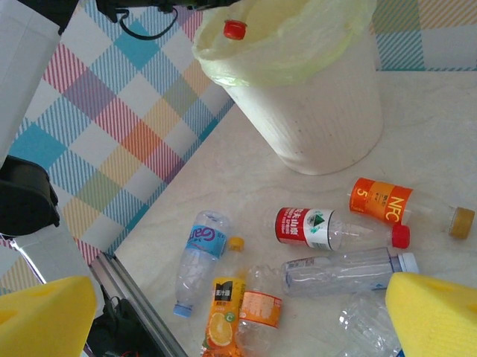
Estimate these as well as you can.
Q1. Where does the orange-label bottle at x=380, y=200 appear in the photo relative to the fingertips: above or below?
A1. In the photo, the orange-label bottle at x=380, y=200 is above the fingertips.

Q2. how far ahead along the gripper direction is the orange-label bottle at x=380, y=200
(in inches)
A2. It's 11.6 in.

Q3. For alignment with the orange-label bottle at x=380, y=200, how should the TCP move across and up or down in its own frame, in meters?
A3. Move the gripper 0.206 m to the right and 0.139 m down.

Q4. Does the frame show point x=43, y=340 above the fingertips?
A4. No.

